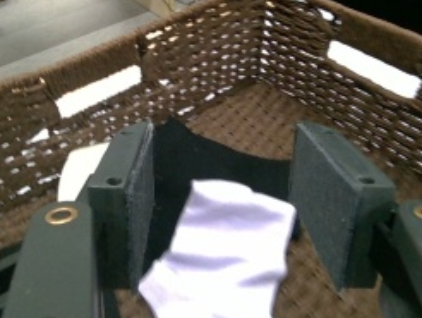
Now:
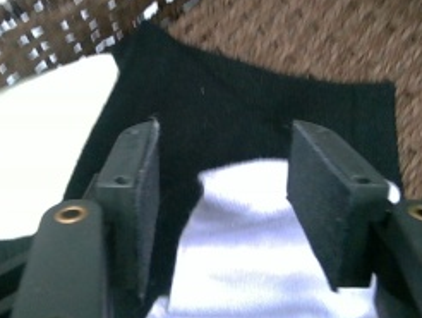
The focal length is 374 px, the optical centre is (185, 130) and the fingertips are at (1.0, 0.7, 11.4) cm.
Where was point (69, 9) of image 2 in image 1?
[130, 109]
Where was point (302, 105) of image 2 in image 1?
[251, 167]
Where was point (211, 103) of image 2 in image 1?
[200, 156]
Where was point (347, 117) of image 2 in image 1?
[273, 175]
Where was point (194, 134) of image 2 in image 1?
[190, 169]
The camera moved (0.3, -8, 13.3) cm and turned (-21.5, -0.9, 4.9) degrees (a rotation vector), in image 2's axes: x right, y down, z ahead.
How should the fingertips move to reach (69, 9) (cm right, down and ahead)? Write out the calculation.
Same point in image 1: (130, 109)
Lens distortion: small
With the camera's turn undone = (130, 109) rotated by (21.5, 0.9, -4.9) degrees = (123, -36)
Disparity in x = 123 - 69 = 54 px
Pixels from centre = 123 - 185 = -62 px
Depth = (focal length × move right - pixels from centre × move ahead) / disparity = (374 × 0.3 - (-62) × 13.3) / 54 = (112.2 - (-824.6)) / 54 = 936.8 / 54 = 17.3 cm
Right of the camera = (x - centre x) × depth / focal length = (69 - 185) × 17.3 / 374 = -5.4 cm
Down from the camera = (y - centre y) × depth / focal length = (9 - 130) × 17.3 / 374 = -5.6 cm
Offset = (right, down, depth) - fingertips = (-5.4, -5.6, 17.3) - (1.0, 0.7, 11.4) = (-6.4, -6.3, 5.9) cm
Is that point where the fingertips would close? no
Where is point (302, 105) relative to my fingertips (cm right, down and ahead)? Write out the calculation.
Same point in image 1: (251, 167)
Lens distortion: small
With the camera's turn undone = (251, 167) rotated by (21.5, 0.9, -4.9) degrees = (257, 17)
Disparity in y = 17 - 105 = -88 px
Pixels from centre = 17 - 130 = -113 px
Depth = (focal length × move down - pixels from centre × move ahead) / disparity = (374 × (-8) - (-113) × 13.3) / (-88) = (-2992 - (-1502.9)) / (-88) = -1489.1 / (-88) = 16.9 cm
Right of the camera = (x - centre x) × depth / focal length = (302 - 185) × 16.9 / 374 = 5.3 cm
Down from the camera = (y - centre y) × depth / focal length = (105 - 130) × 16.9 / 374 = -1.1 cm
Offset = (right, down, depth) - fingertips = (5.3, -1.1, 16.9) - (1.0, 0.7, 11.4) = (4.3, -1.8, 5.5) cm
Is that point where the fingertips would close? no
